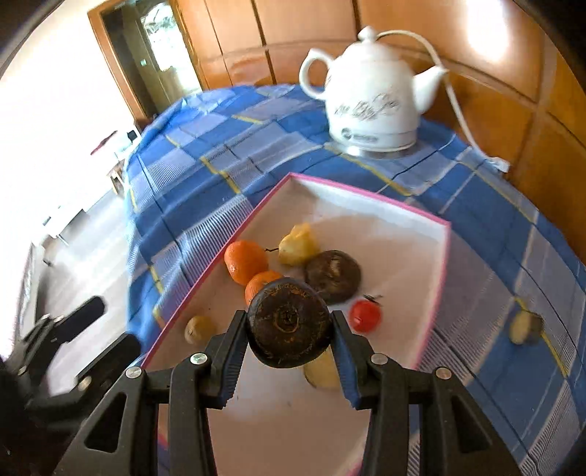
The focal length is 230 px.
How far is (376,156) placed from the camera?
0.29 meters

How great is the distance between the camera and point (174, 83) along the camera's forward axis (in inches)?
106.38

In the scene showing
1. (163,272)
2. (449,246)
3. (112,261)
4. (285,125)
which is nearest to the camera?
(449,246)

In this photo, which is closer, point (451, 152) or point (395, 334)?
point (395, 334)

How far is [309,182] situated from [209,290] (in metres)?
0.16

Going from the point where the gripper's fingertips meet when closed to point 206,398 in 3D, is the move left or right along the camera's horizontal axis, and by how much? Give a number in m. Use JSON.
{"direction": "left", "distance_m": 0.029}

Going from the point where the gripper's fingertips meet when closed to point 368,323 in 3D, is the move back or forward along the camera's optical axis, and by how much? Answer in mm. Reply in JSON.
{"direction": "forward", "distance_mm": 28}

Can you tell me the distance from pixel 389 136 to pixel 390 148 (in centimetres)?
2.3

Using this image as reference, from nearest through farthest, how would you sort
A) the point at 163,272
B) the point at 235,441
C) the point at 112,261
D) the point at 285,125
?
1. the point at 235,441
2. the point at 163,272
3. the point at 285,125
4. the point at 112,261

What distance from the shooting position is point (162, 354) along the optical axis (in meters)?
0.17

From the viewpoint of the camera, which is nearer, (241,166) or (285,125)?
(241,166)

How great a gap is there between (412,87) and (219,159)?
328 millimetres

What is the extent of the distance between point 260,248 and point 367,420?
0.17 metres

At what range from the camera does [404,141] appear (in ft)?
0.89

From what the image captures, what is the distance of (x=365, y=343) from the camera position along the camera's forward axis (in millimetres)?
89

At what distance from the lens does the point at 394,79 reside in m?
0.20

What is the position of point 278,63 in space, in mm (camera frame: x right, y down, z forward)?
(-32, -625, 534)

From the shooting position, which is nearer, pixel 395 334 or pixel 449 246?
pixel 395 334

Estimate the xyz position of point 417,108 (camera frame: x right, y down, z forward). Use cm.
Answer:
(17.8, -20.4, 22.4)

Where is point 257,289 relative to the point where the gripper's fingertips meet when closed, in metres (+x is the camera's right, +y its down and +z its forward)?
(-0.025, -0.010, 0.043)

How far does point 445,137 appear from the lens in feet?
1.01

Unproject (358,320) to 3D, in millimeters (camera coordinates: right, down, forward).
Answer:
(53, 49, 160)

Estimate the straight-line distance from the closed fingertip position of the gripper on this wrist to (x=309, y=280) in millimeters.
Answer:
61

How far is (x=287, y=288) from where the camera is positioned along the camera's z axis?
11.0 cm

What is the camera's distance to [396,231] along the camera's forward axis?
215 millimetres

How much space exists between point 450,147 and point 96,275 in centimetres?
174.3

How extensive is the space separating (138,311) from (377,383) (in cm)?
28.1
